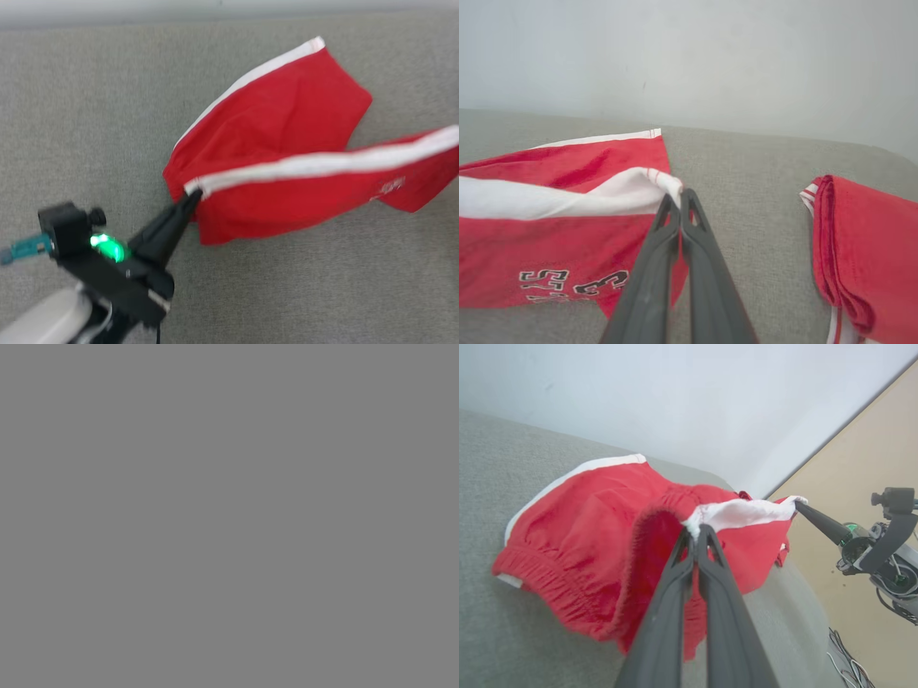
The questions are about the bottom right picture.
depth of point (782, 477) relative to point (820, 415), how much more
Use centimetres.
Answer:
29.7 cm
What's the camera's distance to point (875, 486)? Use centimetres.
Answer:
109.5 cm
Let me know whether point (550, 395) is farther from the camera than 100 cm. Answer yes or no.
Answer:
no
